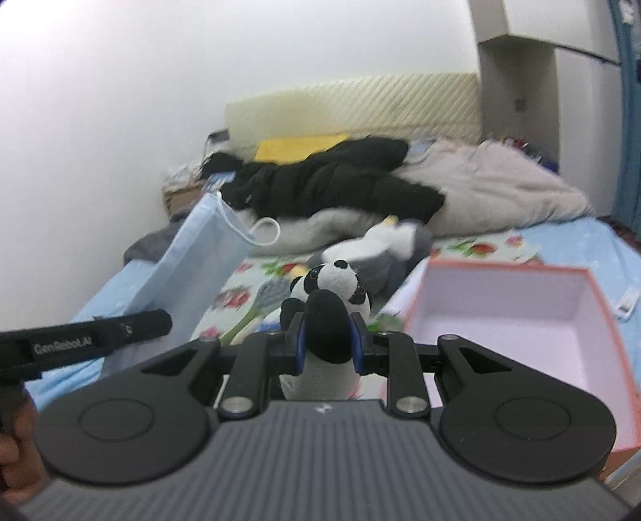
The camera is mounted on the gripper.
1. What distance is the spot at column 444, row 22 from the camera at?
1.514 m
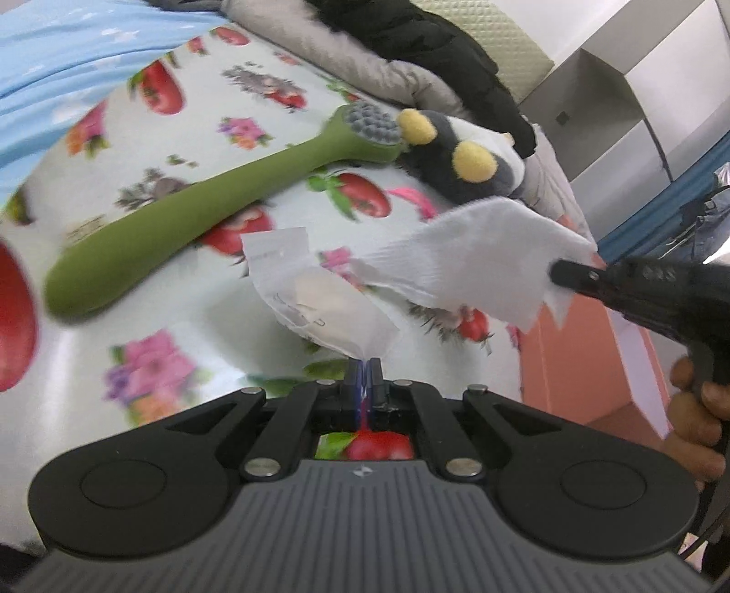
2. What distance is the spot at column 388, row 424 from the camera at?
0.099 m
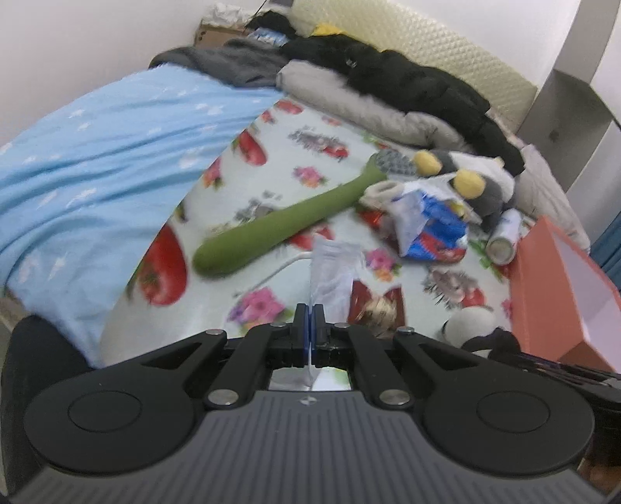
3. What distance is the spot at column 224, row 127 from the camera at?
0.462 m
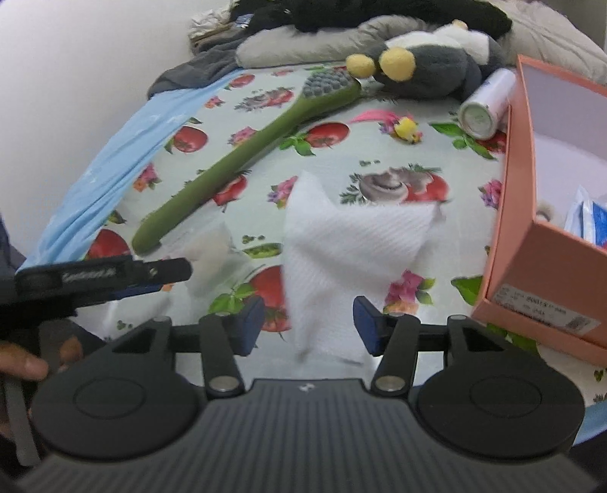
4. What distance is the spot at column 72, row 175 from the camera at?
0.994 m
